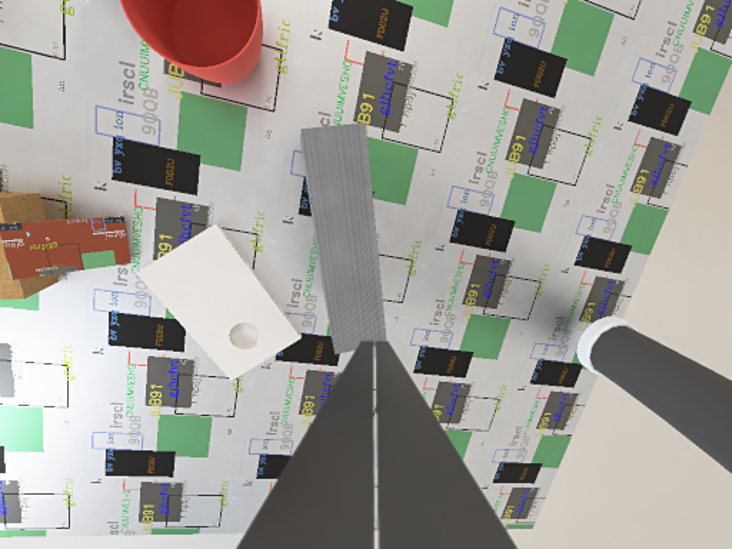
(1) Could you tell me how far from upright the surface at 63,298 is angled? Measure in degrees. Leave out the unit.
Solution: 90
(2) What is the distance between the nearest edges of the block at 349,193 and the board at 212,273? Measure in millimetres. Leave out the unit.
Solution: 51
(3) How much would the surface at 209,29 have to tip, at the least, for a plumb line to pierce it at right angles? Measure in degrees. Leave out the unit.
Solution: 0
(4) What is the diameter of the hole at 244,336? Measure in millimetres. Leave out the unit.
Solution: 36
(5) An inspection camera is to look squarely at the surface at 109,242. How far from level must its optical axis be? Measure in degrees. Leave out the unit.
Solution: 54
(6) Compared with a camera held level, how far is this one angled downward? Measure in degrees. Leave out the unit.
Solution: 70
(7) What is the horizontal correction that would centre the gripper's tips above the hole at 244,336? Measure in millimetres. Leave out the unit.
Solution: 159
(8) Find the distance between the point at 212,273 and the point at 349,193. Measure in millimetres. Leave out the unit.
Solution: 215
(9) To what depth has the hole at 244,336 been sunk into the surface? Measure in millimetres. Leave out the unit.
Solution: 9
